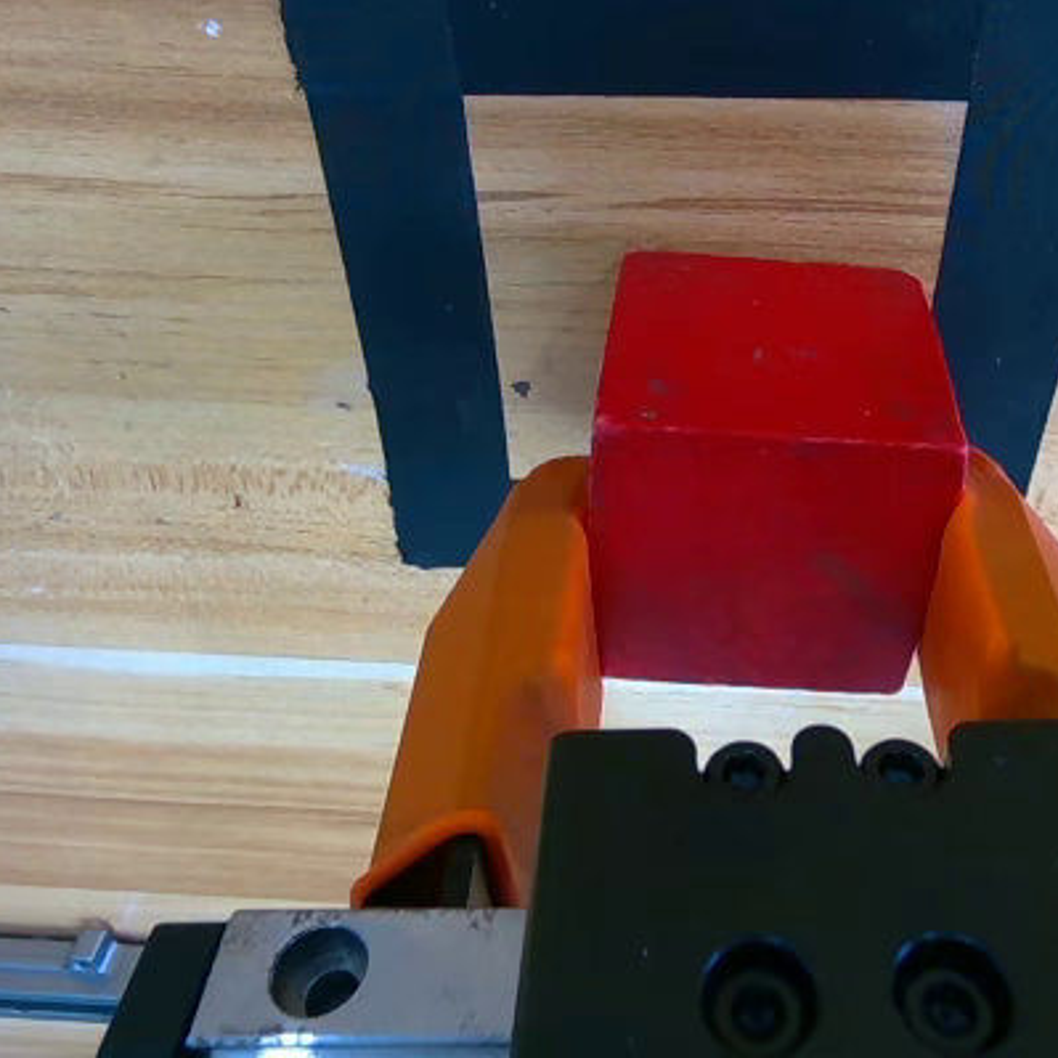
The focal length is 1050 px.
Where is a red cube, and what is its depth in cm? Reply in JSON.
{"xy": [772, 465], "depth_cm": 11.5}
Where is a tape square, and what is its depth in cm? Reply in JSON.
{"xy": [396, 239], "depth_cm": 14.3}
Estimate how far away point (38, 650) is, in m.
0.20
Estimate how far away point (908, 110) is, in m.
0.13
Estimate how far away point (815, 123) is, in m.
0.13
